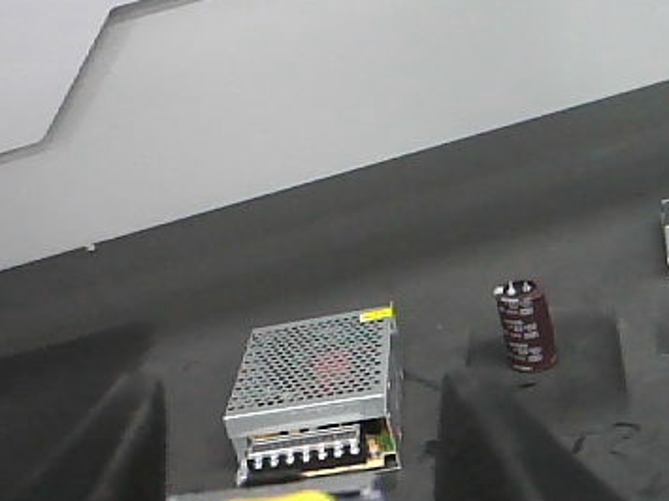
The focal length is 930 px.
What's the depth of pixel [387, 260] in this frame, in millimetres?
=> Around 786 mm
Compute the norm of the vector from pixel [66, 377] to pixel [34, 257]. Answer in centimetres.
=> Around 31.6 cm
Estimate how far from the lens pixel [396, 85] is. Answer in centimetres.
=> Around 99.8 cm
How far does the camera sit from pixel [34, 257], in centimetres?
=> Around 100.7 cm
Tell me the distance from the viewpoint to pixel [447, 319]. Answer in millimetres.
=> Around 668 mm
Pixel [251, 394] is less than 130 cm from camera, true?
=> Yes
